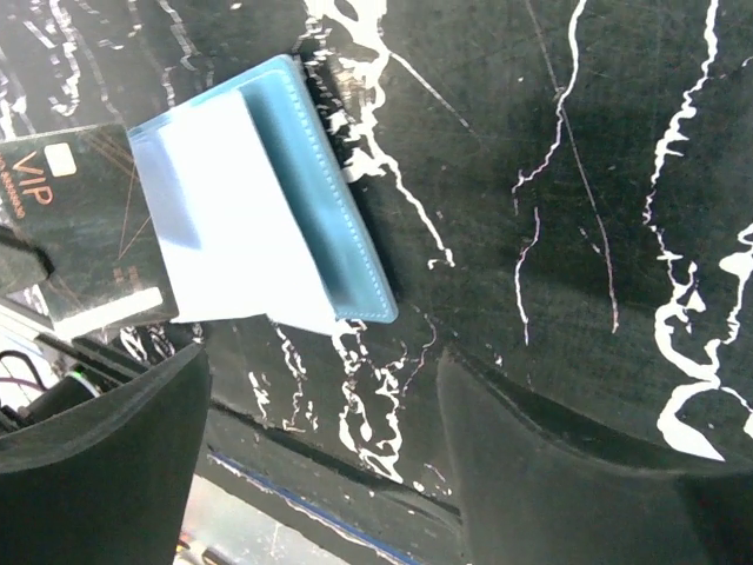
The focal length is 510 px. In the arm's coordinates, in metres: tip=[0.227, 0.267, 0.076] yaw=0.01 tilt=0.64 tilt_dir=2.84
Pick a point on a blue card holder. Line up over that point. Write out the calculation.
Blue card holder: pixel (271, 87)
Going straight down, the gripper lands at: (416, 254)
Gap right in the picture ≈ -0.052 m
Gap up in the picture ≈ 0.054 m
Picture right, in the arm's axes = (cos(yaw), sin(yaw)) = (cos(0.01), sin(0.01)) = (1.000, 0.010)
Picture up, in the arm's axes = (-sin(yaw), cos(yaw)) = (-0.010, 1.000)
Move = gap right × picture right + gap up × picture up = -0.052 × (1.000, 0.010) + 0.054 × (-0.010, 1.000) = (-0.053, 0.053) m
Target = tip + move = (0.227, 0.267) + (-0.053, 0.053) = (0.174, 0.320) m
Distance to move = √((-0.053)² + 0.053²) = 0.075 m
Lined up already (within 0.02 m)? 0.075 ≥ 0.02, so no
